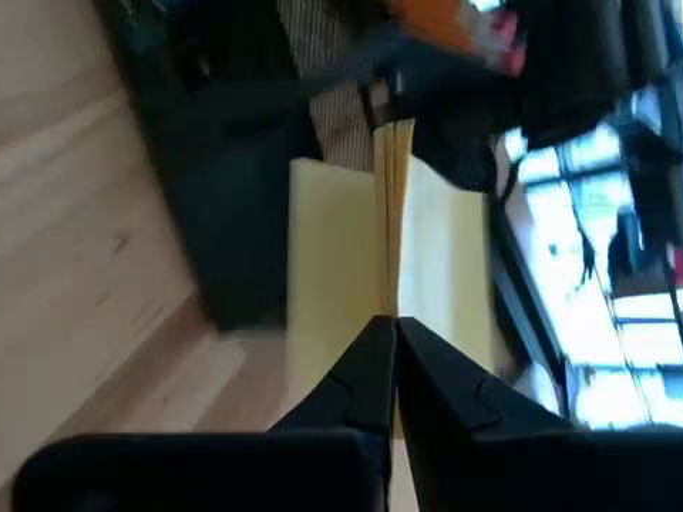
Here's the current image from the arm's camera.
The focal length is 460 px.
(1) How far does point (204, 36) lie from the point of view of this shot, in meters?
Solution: Approximately 0.203m.
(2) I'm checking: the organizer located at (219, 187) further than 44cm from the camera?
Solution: No.
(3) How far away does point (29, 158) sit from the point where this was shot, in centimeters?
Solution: Approximately 17.2cm.
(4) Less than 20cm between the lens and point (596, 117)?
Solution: No.
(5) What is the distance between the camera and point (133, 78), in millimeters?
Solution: Approximately 198mm.
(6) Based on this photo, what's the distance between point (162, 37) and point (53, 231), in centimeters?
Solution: Approximately 8.8cm.
